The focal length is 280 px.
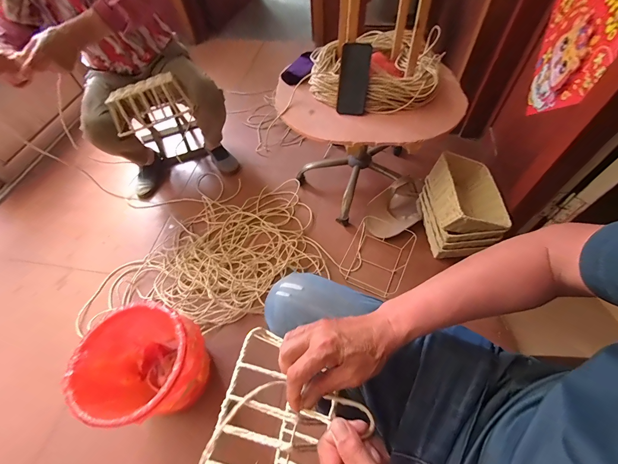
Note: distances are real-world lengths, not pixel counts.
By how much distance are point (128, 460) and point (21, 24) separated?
1247 mm

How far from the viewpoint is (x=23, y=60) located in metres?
0.646

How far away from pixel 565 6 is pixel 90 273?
1.717 metres

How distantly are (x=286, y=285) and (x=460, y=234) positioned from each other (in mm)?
608

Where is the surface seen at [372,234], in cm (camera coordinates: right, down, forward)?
(23.1, 0.7, 103.6)

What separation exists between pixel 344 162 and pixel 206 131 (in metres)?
0.548

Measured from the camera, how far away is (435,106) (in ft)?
2.585

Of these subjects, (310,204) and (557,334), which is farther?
(310,204)

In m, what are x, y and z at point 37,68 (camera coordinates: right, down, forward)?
(-0.625, -0.377, 0.655)

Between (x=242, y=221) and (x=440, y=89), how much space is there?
780mm

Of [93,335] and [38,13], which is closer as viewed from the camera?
[93,335]

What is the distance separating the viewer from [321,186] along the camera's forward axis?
1176 millimetres

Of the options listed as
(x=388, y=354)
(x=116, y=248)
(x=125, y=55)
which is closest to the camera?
(x=388, y=354)

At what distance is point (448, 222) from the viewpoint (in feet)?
2.627

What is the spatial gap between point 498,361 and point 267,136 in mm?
1238

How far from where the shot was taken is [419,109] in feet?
2.557

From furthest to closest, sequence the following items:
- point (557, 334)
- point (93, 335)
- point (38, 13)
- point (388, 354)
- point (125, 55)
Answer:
1. point (125, 55)
2. point (38, 13)
3. point (557, 334)
4. point (93, 335)
5. point (388, 354)

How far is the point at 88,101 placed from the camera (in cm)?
90.2

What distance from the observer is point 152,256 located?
1.031m

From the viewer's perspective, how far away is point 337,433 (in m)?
0.299

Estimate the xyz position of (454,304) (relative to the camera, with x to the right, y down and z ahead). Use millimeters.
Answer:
(182, 91, 356)

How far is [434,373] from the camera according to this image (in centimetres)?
39.0

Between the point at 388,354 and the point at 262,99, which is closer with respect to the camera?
the point at 388,354
